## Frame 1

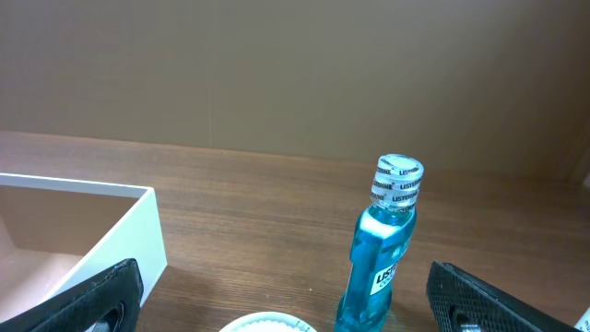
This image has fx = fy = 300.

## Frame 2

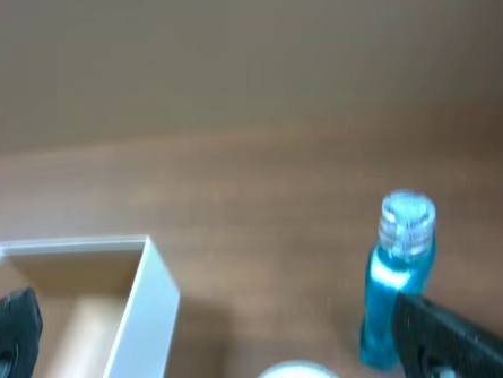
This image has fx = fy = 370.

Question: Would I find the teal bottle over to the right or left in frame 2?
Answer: right

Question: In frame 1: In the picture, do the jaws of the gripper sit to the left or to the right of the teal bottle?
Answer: left

